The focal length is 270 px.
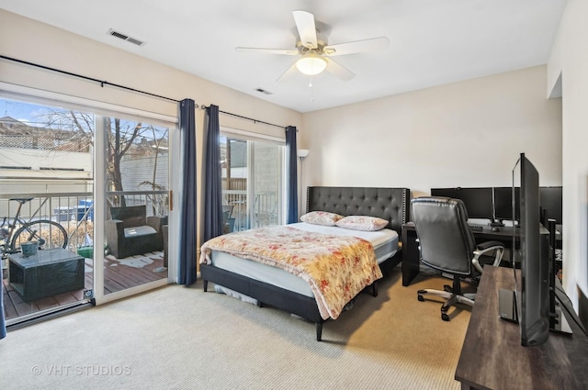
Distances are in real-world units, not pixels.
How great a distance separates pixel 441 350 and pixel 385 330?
42cm

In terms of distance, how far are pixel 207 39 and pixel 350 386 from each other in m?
3.05

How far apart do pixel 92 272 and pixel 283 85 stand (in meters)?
3.19

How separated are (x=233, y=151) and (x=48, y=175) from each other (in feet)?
7.37

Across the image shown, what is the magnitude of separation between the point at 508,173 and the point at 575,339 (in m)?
2.81

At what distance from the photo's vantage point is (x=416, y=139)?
389cm

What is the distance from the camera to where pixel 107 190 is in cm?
285

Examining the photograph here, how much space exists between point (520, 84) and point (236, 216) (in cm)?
415

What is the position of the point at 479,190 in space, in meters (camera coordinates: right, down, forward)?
(2.23, -0.06, 3.26)

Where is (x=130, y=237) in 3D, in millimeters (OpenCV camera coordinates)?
(-1886, 486, 3107)

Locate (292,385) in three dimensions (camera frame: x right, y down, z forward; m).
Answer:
(-0.01, 1.17, 1.66)

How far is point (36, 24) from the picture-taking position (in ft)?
7.47

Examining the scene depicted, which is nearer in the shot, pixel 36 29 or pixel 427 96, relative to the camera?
pixel 36 29

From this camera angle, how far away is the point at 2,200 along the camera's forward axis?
2.26 metres

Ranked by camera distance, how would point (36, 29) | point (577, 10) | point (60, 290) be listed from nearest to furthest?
point (577, 10) → point (36, 29) → point (60, 290)

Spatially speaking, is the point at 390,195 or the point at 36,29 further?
the point at 390,195

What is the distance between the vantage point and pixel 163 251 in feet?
11.1

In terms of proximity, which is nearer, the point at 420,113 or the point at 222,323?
the point at 222,323

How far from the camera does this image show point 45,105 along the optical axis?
2.40 metres

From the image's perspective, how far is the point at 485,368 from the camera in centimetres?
88

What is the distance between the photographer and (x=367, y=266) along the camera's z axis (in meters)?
2.68

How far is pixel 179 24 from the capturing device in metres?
2.33

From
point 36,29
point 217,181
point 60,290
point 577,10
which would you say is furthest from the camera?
point 217,181
